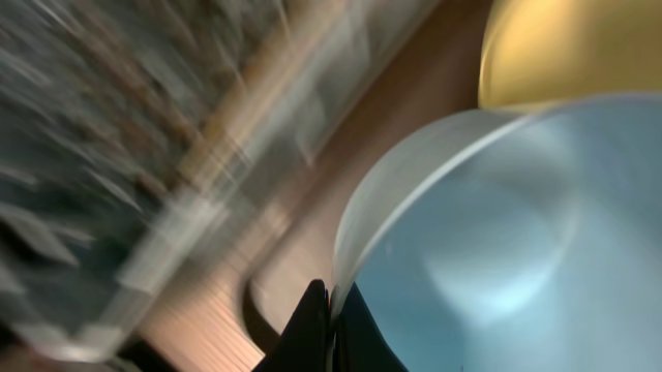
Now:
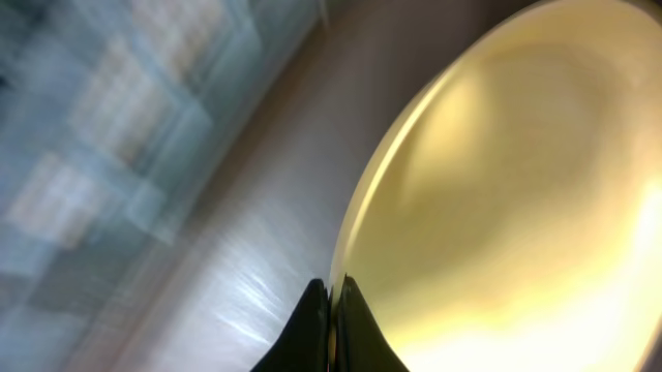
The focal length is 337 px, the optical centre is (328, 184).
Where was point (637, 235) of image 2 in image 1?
out of view
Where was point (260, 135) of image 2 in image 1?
[391, 86]
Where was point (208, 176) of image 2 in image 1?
[348, 115]
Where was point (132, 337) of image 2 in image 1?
[274, 238]
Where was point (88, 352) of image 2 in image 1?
[244, 244]
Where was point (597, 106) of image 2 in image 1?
out of view
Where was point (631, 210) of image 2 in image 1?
out of view
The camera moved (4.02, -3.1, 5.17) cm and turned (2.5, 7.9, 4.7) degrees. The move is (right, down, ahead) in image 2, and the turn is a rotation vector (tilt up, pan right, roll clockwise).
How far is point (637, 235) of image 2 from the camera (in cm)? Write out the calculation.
Same point in image 1: out of view, so can't triangulate
Depth ≈ 14.6 cm
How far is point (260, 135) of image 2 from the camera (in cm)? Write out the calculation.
Same point in image 1: (391, 86)
Lens distortion: small
With the camera's turn undone = (391, 86) rotated by (-2.5, -7.9, -4.7) degrees = (336, 100)
Parallax in x = 336 - 260 = 76 px
Pixels from centre = 336 - 328 = 8 px
Depth = (focal length * move right - pixels from centre * move ahead) / parallax = (337 * 4.02 - 8 * 5.17) / 76 = (1354.74 - 41.36) / 76 = 1313.38 / 76 = 17.3 cm
